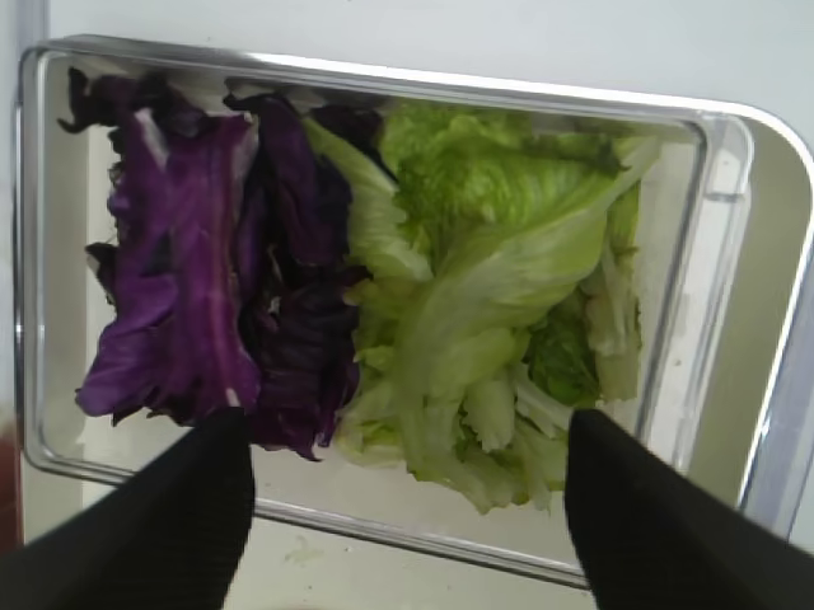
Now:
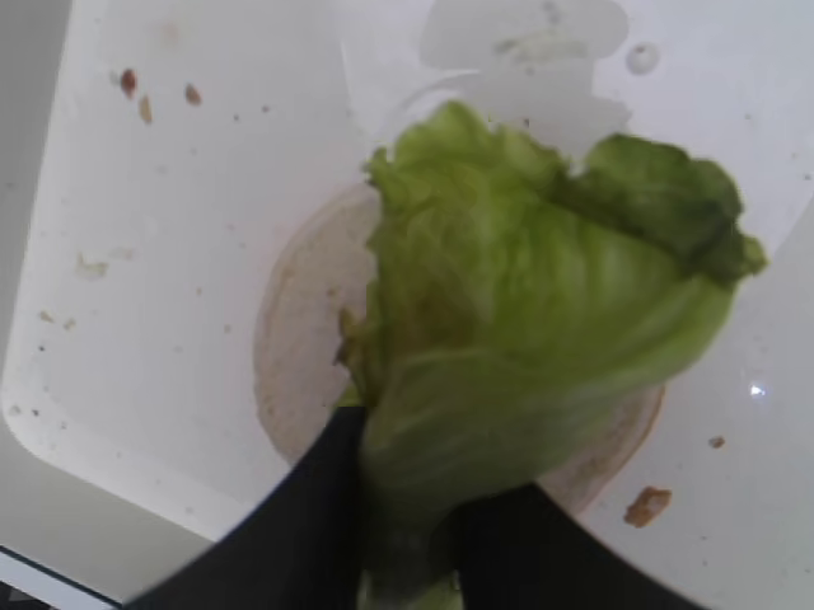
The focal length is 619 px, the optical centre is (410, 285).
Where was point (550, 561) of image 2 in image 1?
on the gripper
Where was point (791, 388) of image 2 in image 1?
out of view
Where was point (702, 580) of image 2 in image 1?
out of view
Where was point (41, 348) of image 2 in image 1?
out of view
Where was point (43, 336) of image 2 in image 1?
out of view
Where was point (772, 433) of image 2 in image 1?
out of view
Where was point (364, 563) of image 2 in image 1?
on the gripper
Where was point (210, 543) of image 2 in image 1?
out of view
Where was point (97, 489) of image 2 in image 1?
out of view
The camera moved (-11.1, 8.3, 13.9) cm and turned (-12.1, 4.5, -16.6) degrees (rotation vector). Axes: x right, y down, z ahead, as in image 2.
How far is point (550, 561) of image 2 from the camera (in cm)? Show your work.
In image 1: it moves with the camera, so can't triangulate
Estimated depth ≈ 7.0 cm
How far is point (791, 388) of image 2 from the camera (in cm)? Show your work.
In image 1: out of view, so can't triangulate
Estimated depth ≈ 14.2 cm
